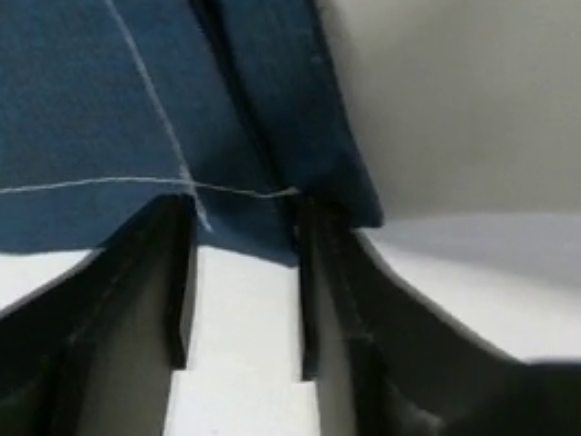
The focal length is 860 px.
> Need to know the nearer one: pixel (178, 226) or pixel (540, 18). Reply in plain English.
Pixel (540, 18) is nearer.
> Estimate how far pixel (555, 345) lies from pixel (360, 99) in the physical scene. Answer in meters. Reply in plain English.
roughly 0.061 meters
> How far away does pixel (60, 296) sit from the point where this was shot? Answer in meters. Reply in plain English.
0.100 meters, roughly.
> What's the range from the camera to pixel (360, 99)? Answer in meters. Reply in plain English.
0.127 meters from the camera.
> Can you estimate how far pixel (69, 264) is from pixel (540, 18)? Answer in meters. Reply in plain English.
Best guess: 0.123 meters.
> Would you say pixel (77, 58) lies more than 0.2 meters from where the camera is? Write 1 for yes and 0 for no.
0
